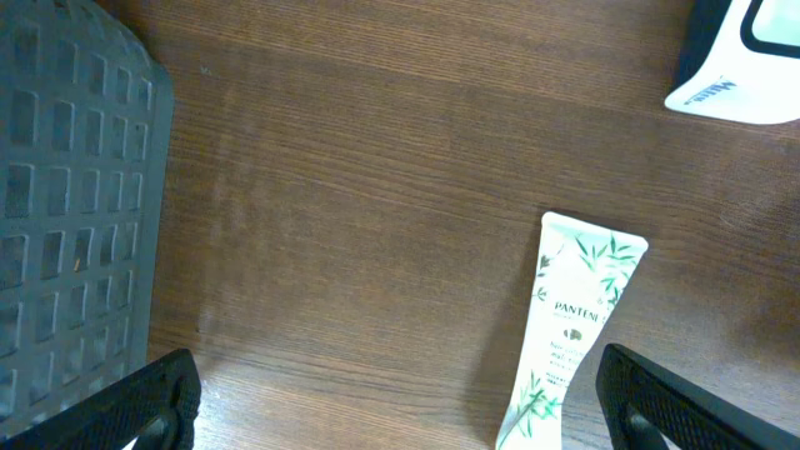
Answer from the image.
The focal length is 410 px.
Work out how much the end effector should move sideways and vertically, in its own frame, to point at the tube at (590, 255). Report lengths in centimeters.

13.8 centimeters right and 7.7 centimeters down.

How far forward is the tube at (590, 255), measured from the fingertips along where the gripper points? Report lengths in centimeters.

18.5 centimeters.

